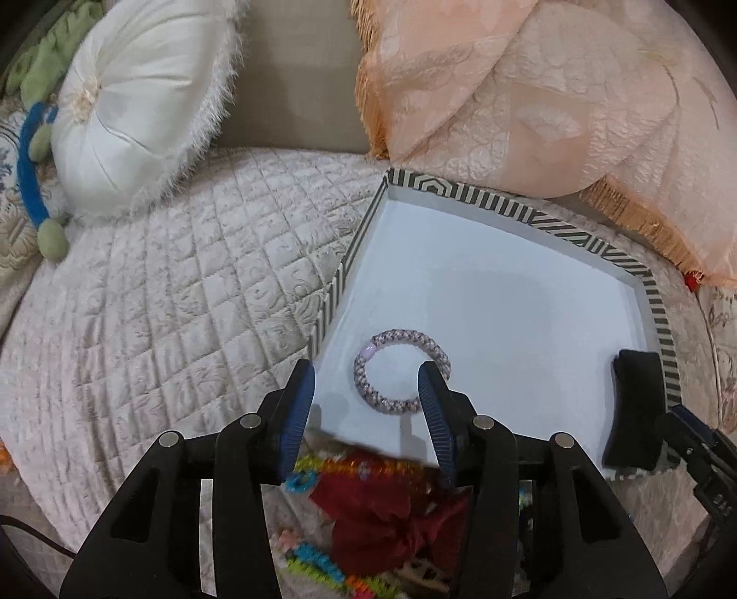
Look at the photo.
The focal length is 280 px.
(1) Say the depth of the point at 303,340.
1. 19.4 cm
2. 13.6 cm
Solution: 1. 19.4 cm
(2) Could you estimate how far the point at 539,463 is from the camera?
1. 3.4 cm
2. 1.0 cm
3. 1.9 cm
4. 6.1 cm
Solution: 4. 6.1 cm
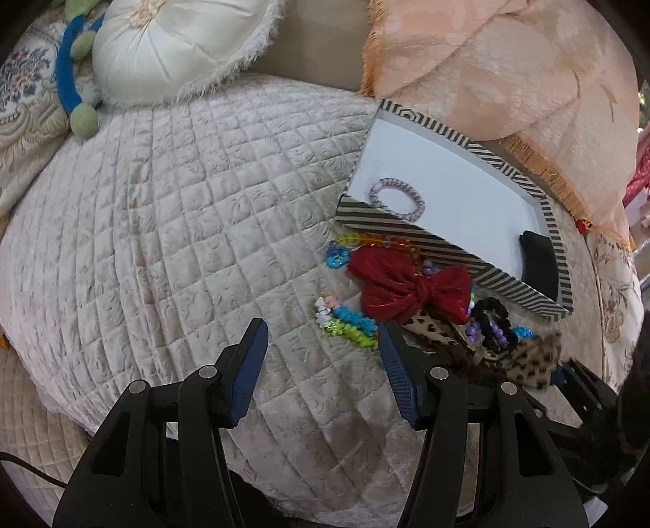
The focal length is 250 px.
(3) Say the depth of the point at 399,439.
1. 8.7 cm
2. 15.2 cm
Solution: 2. 15.2 cm
(4) Could you estimate how far the point at 499,303 is from the camera?
1. 57.2 cm
2. 12.7 cm
3. 34.6 cm
4. 21.0 cm
Solution: 4. 21.0 cm
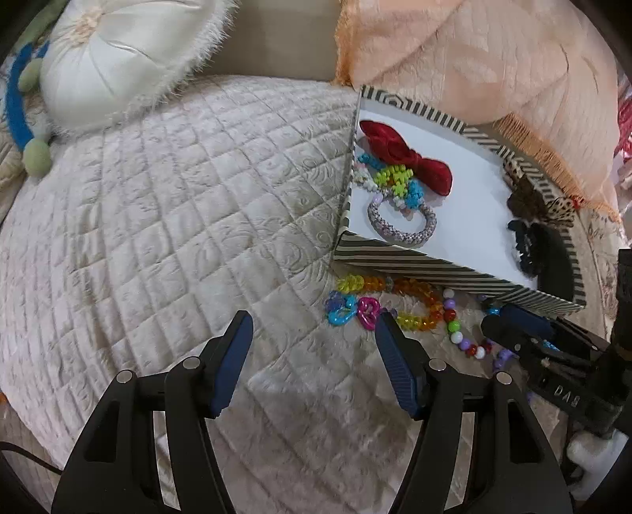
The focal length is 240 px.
(5) Say the depth of the point at 464,93.
1. 118.7 cm
2. 54.8 cm
3. 25.3 cm
4. 257.4 cm
Solution: 3. 25.3 cm
(6) Could you estimate how far the point at 301,411 is from the camera?
1. 20.3 cm
2. 12.3 cm
3. 7.4 cm
4. 4.5 cm
Solution: 2. 12.3 cm
